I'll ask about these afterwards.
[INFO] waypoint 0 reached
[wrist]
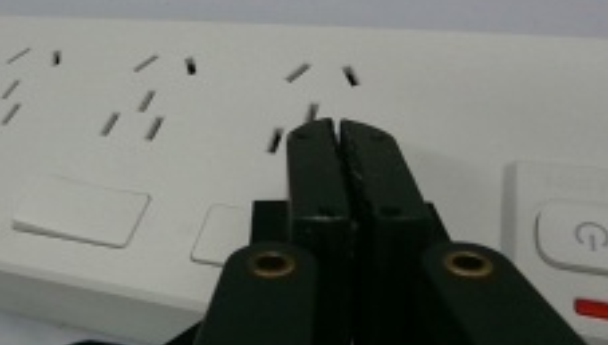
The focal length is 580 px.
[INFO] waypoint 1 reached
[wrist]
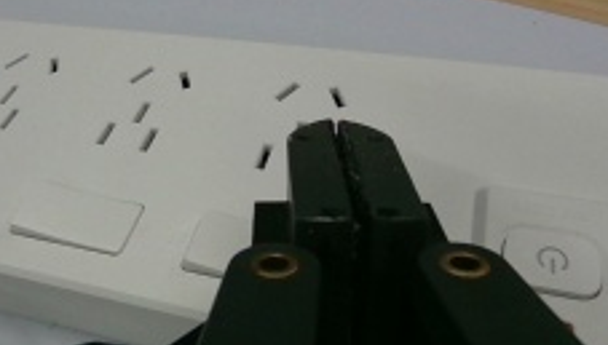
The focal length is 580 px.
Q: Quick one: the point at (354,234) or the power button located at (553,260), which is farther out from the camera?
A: the power button located at (553,260)
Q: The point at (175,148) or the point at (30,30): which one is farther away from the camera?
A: the point at (30,30)
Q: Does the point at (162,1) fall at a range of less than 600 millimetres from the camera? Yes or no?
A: yes
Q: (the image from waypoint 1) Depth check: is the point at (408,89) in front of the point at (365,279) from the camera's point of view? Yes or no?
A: no
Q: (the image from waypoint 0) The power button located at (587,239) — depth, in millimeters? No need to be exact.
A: roughly 105 millimetres
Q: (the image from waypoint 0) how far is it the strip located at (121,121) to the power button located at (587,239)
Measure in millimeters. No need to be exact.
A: roughly 106 millimetres
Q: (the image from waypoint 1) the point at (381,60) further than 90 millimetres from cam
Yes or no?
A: yes
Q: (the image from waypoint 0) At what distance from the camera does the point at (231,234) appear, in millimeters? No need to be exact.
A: roughly 118 millimetres
